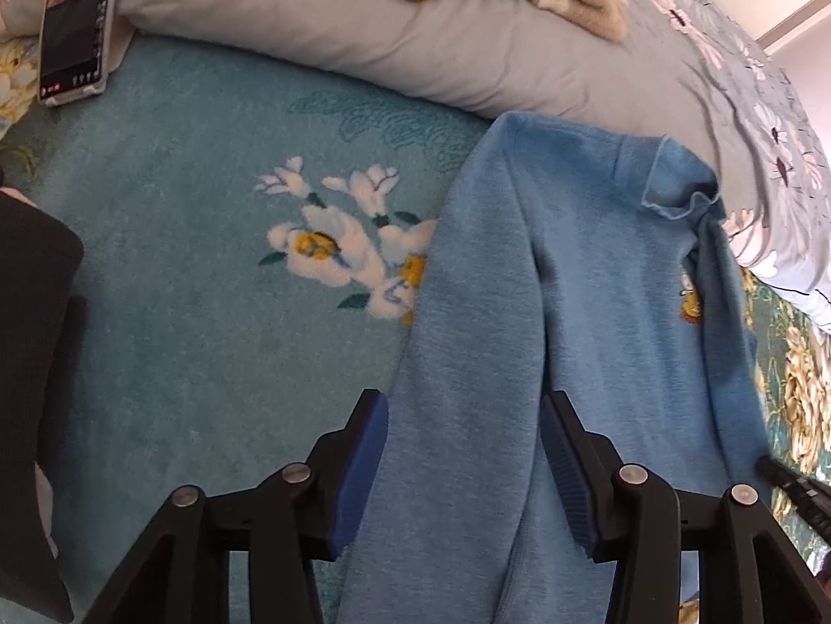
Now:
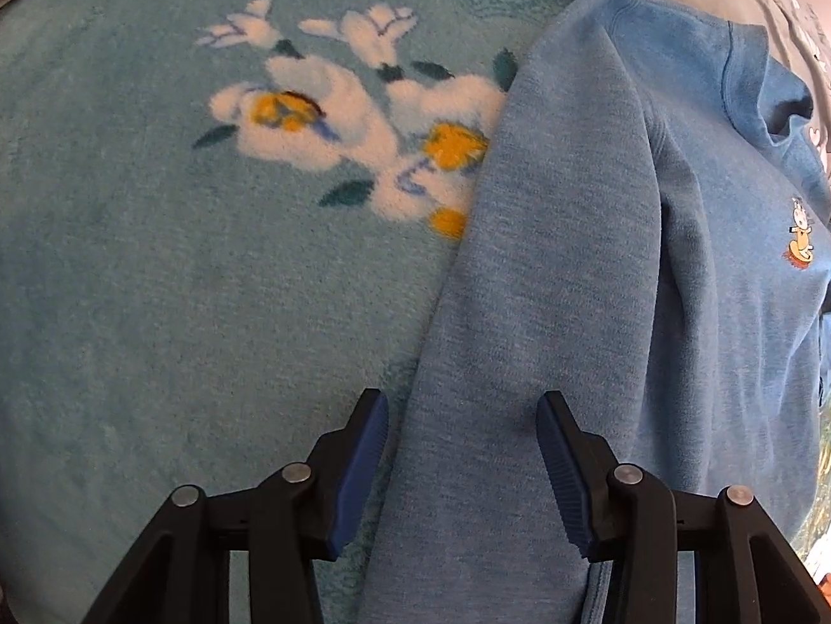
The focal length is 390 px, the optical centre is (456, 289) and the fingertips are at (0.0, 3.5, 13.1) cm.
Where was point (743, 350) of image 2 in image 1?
[641, 403]
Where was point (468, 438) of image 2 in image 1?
[418, 452]
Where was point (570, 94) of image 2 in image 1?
[479, 222]
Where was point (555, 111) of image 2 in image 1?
[468, 239]
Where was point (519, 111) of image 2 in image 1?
[443, 243]
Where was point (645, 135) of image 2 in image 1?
[529, 254]
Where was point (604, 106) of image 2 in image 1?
[501, 236]
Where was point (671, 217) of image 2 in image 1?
[546, 308]
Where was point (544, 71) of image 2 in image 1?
[460, 207]
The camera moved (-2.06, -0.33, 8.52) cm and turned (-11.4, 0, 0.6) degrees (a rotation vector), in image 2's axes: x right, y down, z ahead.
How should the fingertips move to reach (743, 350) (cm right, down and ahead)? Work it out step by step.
Match in image 1: (641, 403)
Lens distortion: too large to triangulate
Estimated depth ≈ 17.5 cm
Right of the camera ≈ 16.2 cm
Down from the camera ≈ 3.4 cm
From the fingertips = (right, down, depth) − fingertips = (16.2, 3.4, 17.5) − (0.0, 3.5, 13.1) = (16.2, -0.1, 4.4) cm
Would closing now pinch that exact spot? no
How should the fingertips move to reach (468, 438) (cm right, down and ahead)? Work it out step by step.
Match in image 1: (418, 452)
Lens distortion: too large to triangulate
Estimated depth ≈ 11.6 cm
Right of the camera ≈ 0.4 cm
Down from the camera ≈ 4.6 cm
From the fingertips = (right, down, depth) − fingertips = (0.4, 4.6, 11.6) − (0.0, 3.5, 13.1) = (0.4, 1.1, -1.5) cm
Would closing now pinch that exact spot? yes
